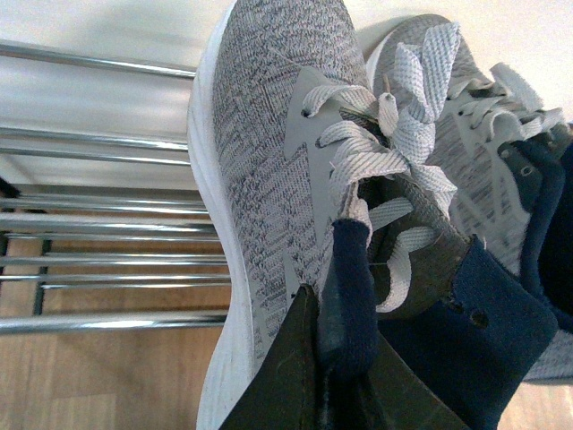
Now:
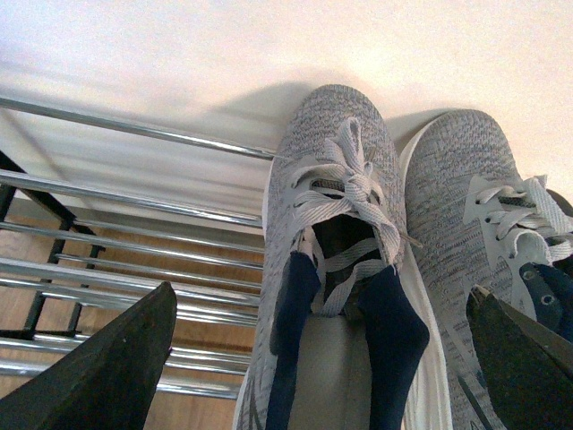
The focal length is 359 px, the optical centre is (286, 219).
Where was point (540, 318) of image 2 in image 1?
[522, 189]
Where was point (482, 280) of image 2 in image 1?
[461, 170]
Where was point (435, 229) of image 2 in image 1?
hidden
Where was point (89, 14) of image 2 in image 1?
out of view
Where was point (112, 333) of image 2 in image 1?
on the gripper
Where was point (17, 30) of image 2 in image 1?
out of view
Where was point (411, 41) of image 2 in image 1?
out of view
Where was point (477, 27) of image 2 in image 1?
out of view
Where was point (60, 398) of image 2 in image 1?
on the gripper
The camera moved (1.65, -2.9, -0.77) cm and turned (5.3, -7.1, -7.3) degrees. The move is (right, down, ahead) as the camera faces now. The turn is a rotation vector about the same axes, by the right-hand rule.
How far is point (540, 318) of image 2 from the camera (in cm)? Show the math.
Match in image 1: (522, 189)
Lens distortion: small
Without the rotation = (522, 189) rotated by (-5.3, 7.1, 7.3) degrees = (592, 257)
Parallax in y = 257 - 318 = -61 px
Pixels from centre = 257 - 219 = 38 px
Depth = (focal length · move down - pixels from centre · move ahead) / parallax = (359 · (-2.9) - 38 · (-0.77)) / (-61) = (-1041.1 - (-29.26)) / (-61) = -1011.84 / (-61) = 16.6 cm
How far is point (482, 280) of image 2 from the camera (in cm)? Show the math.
Match in image 1: (461, 170)
Lens distortion: small
Without the rotation = (461, 170) rotated by (-5.3, 7.1, 7.3) degrees = (522, 228)
Parallax in y = 228 - 280 = -52 px
Pixels from centre = 228 - 219 = 9 px
Depth = (focal length · move down - pixels from centre · move ahead) / parallax = (359 · (-2.9) - 9 · (-0.77)) / (-52) = (-1041.1 - (-6.93)) / (-52) = -1034.17 / (-52) = 19.9 cm
